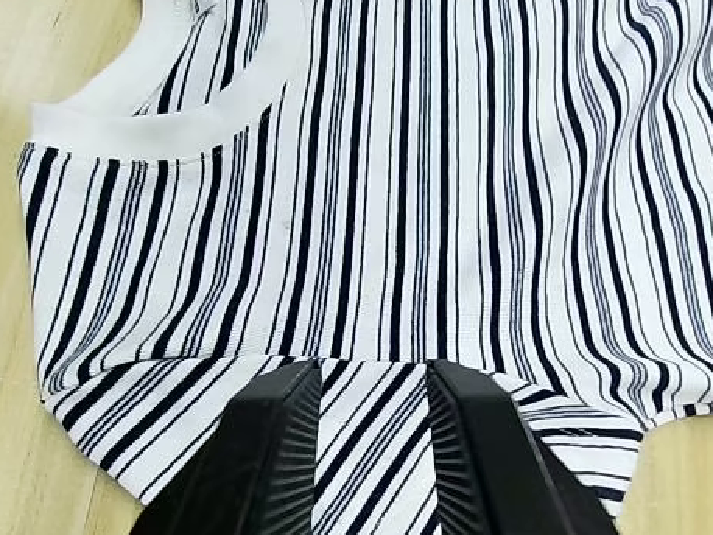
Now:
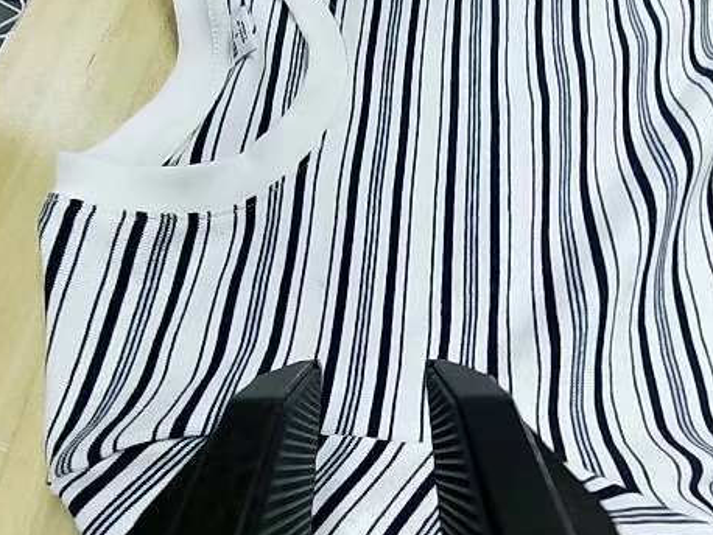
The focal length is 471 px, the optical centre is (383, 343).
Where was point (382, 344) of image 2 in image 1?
[343, 277]
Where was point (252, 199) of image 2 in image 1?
[218, 148]
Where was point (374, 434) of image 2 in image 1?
[337, 355]
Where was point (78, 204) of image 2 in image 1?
[54, 152]
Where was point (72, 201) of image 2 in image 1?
[48, 149]
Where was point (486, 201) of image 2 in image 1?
[436, 149]
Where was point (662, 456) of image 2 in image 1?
[587, 366]
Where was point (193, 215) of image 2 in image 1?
[163, 162]
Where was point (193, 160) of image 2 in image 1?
[161, 110]
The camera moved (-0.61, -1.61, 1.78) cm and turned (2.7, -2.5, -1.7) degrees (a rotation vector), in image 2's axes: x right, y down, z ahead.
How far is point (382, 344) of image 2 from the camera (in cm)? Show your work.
Same point in image 1: (343, 277)
Lens distortion: small
Without the rotation = (343, 277) rotated by (-2.7, 2.5, 1.7) degrees = (365, 299)
Shift in y = 299 - 344 = -45 px
Pixels from centre = 299 - 343 = -44 px
Depth = (focal length × move down - pixels from centre × move ahead) / shift = (471 × (-1.61) - (-44) × 1.78) / (-45) = (-758.31 - (-78.32)) / (-45) = -679.99 / (-45) = 15.1 cm
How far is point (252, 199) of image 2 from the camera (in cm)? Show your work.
Same point in image 1: (218, 148)
Lens distortion: small
Without the rotation = (218, 148) rotated by (-2.7, 2.5, 1.7) degrees = (249, 172)
Shift in y = 172 - 199 = -27 px
Pixels from centre = 172 - 343 = -171 px
Depth = (focal length × move down - pixels from centre × move ahead) / shift = (471 × (-1.61) - (-171) × 1.78) / (-27) = (-758.31 - (-304.38)) / (-27) = -453.93 / (-27) = 16.8 cm
